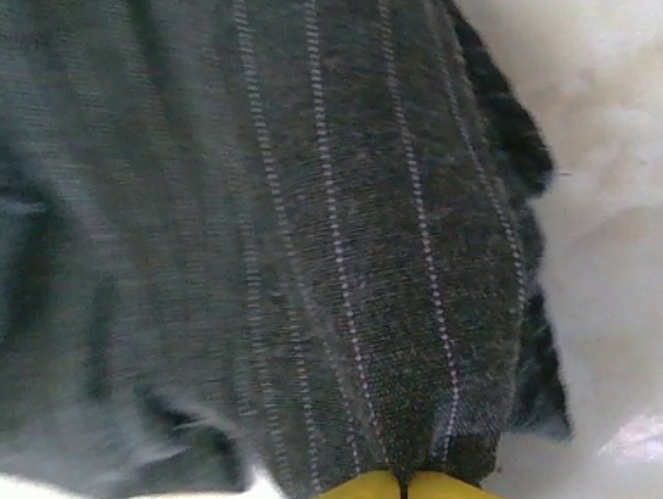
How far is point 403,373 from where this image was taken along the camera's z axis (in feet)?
0.394

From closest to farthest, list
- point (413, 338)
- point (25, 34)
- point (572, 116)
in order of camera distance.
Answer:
point (413, 338)
point (572, 116)
point (25, 34)

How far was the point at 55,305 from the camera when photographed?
0.213 m

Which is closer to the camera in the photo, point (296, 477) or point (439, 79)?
point (439, 79)

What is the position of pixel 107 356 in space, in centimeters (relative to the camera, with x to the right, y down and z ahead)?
(-6.6, 3.2, 21.1)

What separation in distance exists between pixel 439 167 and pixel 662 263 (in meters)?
0.062

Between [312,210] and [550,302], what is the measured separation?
66 mm

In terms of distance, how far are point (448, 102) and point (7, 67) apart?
12.6cm

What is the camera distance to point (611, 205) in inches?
6.05

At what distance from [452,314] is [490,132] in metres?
0.052

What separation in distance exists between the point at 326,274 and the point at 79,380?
0.115 m

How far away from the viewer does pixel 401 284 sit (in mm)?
126

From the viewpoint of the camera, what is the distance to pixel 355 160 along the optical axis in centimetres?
13.3

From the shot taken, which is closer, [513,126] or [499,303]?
[499,303]

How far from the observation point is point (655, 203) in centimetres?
15.0

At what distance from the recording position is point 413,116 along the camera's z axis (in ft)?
0.435

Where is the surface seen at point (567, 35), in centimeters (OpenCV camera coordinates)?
(5.3, -4.8, 14.9)

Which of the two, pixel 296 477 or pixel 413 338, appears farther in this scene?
pixel 296 477

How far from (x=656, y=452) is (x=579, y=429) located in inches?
0.76

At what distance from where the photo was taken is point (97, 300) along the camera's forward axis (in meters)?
0.209

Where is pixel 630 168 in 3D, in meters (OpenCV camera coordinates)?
(0.068, -0.018, 0.150)

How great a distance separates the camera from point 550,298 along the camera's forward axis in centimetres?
16.3

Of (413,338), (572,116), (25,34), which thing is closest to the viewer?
(413,338)
